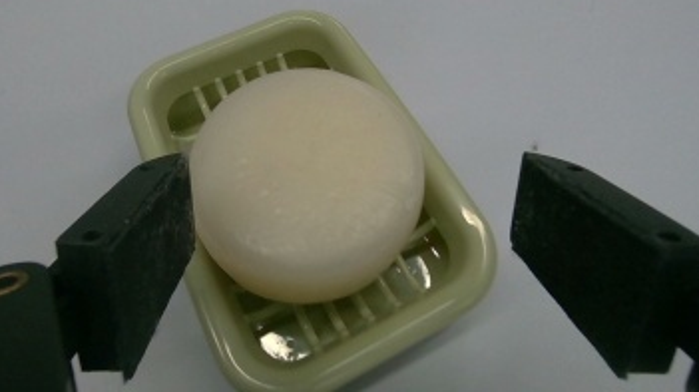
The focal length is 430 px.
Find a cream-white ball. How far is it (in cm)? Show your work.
Location: (307, 164)
Edges: (306, 70), (306, 301)
Size in the image = 301 − 70 = 231 px
Physical size ≈ 6.5 cm
Depth = focal length × physical size ÷ size in the image = 430 × 6.5 ÷ 231 = 12.1 cm
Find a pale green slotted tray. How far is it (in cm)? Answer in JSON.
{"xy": [289, 347], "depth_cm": 12.9}
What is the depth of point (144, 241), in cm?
7.3
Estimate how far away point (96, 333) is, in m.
0.065
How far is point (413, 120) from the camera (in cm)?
14.1
